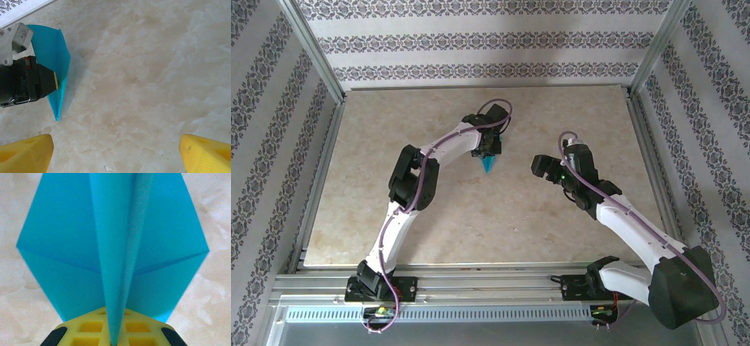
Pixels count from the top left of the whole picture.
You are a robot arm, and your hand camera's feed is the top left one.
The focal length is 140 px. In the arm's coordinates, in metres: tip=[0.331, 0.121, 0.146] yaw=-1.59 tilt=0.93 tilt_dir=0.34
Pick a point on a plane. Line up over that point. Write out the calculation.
Plane: at (53, 61)
Spot straight below the gripper: (155, 144)
Gap right in the image ≈ -0.177 m
Gap up in the image ≈ 0.161 m
Image right, in the arm's axes = (cos(yaw), sin(yaw)) = (cos(-1.59), sin(-1.59)) = (-0.019, -1.000)
Image up, in the arm's axes = (-sin(yaw), cos(yaw)) = (1.000, -0.019)
Move = gap right · image right + gap up · image up = -0.177 · (-0.019, -1.000) + 0.161 · (1.000, -0.019) = (0.164, 0.174) m
New position = tip + move = (0.331, 0.121) + (0.164, 0.174) = (0.495, 0.295) m
Length of the move = √(0.164² + 0.174²) = 0.239 m
Lined up before moving (within 0.02 m)? 0.239 ≥ 0.02, so no
